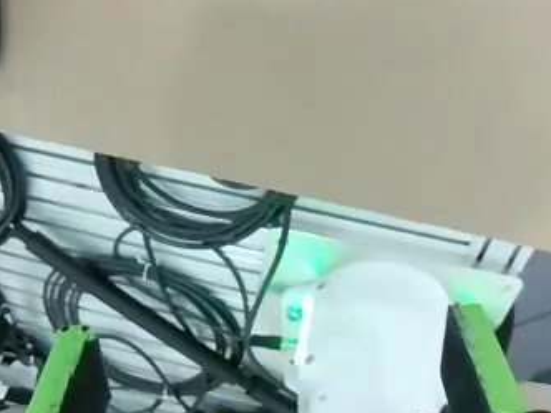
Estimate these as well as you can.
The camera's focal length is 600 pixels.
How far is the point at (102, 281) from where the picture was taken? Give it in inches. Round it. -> 24
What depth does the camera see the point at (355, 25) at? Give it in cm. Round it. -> 27
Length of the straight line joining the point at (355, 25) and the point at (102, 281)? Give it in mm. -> 422
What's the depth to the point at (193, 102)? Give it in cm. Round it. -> 31
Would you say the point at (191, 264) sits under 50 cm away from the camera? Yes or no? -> no
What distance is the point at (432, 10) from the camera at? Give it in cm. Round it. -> 26
